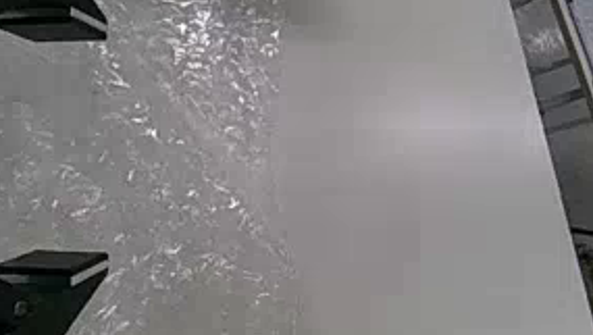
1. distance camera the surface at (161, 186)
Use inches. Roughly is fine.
Roughly 10 in from the viewpoint.
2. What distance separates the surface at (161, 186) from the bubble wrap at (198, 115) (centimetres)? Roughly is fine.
I'd say 5 cm.
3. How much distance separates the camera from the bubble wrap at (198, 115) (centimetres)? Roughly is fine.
I'd say 28 cm.
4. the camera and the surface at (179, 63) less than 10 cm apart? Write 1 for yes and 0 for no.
0
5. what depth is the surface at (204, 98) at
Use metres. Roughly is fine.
I'd say 0.28 m.
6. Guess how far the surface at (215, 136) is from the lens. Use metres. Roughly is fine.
0.28 m from the camera.
